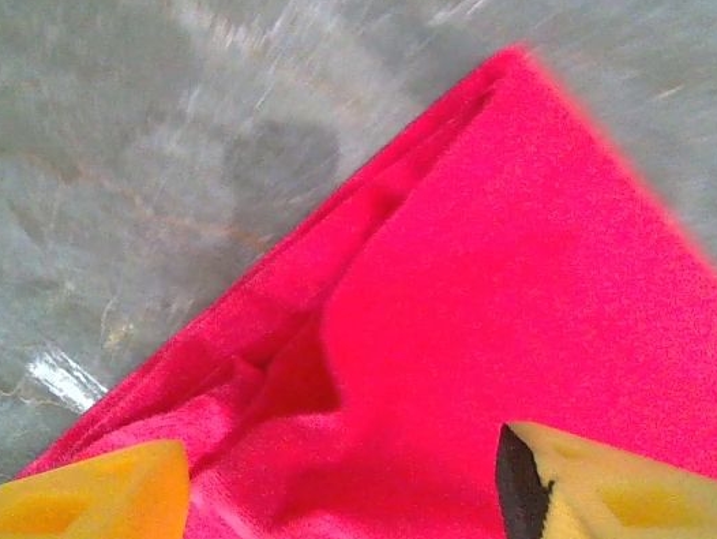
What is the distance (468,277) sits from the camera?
0.466 ft

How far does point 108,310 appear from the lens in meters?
0.131

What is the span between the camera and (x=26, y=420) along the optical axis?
5.25 inches

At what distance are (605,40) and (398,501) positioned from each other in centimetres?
12.9

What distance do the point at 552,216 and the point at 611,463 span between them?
0.078m

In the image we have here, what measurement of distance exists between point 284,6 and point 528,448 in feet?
0.352

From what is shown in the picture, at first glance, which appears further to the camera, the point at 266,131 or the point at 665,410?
the point at 665,410

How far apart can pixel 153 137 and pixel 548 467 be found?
0.108 meters

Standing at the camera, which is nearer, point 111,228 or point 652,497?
point 652,497

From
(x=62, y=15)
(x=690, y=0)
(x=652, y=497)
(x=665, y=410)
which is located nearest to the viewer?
(x=652, y=497)

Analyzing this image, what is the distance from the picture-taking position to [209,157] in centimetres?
12.8

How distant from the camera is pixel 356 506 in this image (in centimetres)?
13.4

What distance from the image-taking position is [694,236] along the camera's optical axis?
150 mm

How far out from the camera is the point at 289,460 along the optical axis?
0.428ft

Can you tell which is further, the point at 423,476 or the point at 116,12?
the point at 423,476

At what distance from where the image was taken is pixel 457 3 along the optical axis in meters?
0.129

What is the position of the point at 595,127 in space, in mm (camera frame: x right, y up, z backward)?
(61, 37, -140)

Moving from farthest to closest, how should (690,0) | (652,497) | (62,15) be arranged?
1. (690,0)
2. (62,15)
3. (652,497)

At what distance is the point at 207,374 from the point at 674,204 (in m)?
0.131

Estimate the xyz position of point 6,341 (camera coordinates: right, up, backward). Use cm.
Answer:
(-8.8, -1.8, -12.9)

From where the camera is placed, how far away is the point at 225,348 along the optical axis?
0.440 ft

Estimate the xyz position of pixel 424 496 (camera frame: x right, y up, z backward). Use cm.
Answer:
(1.7, -5.9, -14.1)

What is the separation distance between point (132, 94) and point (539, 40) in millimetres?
100
